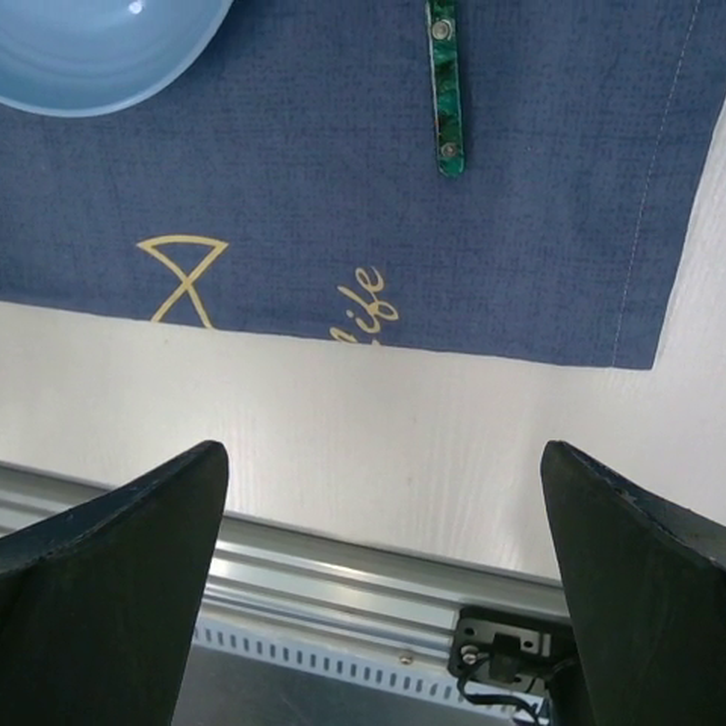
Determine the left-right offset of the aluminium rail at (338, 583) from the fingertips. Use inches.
Left: 1.5 in.

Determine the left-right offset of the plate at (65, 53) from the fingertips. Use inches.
Left: 5.7 in.

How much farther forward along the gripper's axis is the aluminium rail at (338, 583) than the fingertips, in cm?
7.3 cm.

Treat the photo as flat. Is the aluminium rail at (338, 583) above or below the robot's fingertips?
Below.

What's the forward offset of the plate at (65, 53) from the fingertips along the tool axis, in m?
0.196 m.

